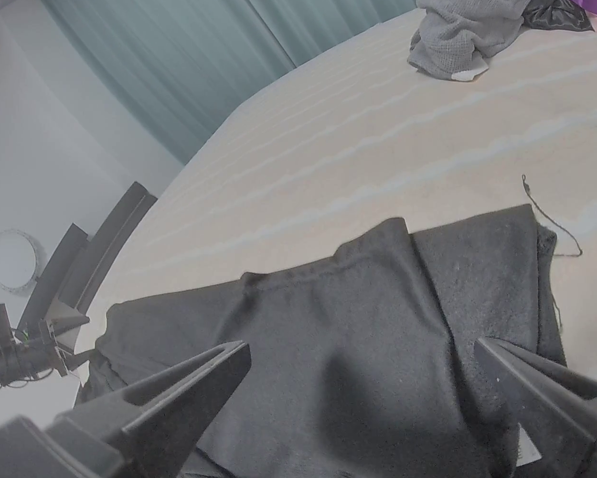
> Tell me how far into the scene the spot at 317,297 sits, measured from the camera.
15.9 centimeters
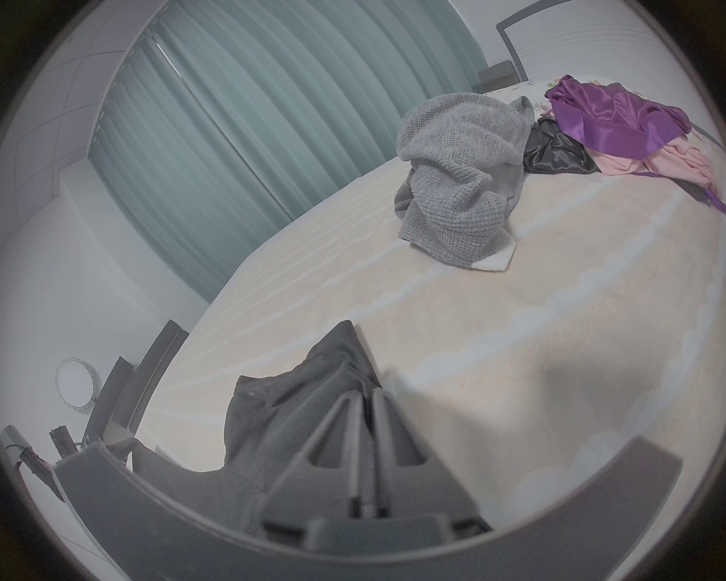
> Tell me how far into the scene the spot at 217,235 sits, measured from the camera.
147.4 centimeters
